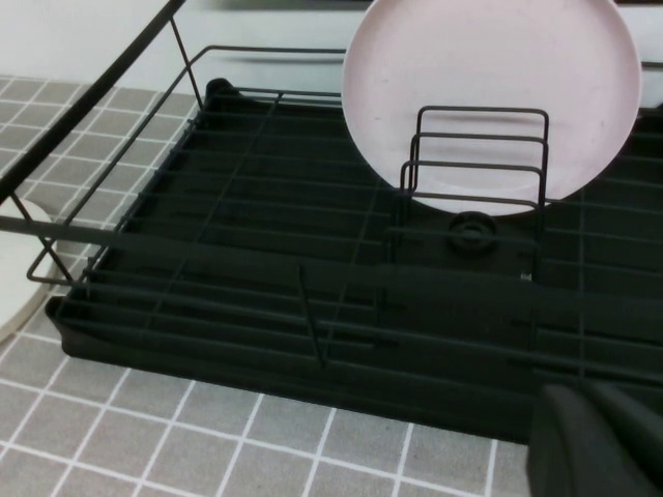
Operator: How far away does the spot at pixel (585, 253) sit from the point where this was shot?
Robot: around 483 millimetres
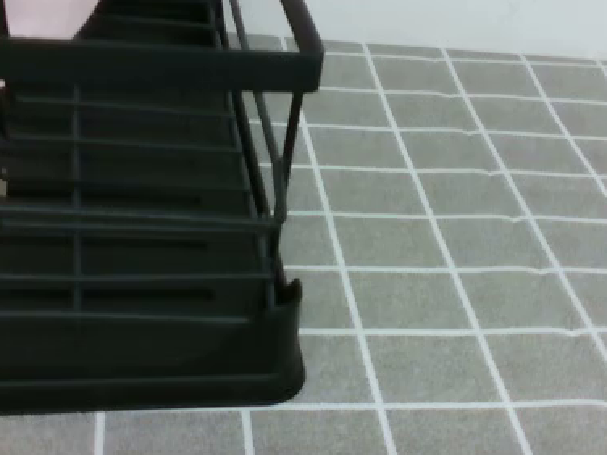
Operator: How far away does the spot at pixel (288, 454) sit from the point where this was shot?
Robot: around 360 millimetres
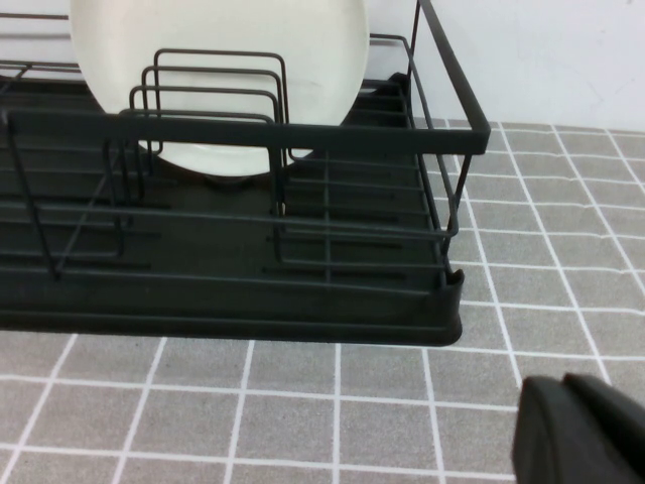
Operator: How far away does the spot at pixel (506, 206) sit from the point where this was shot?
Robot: around 516 millimetres
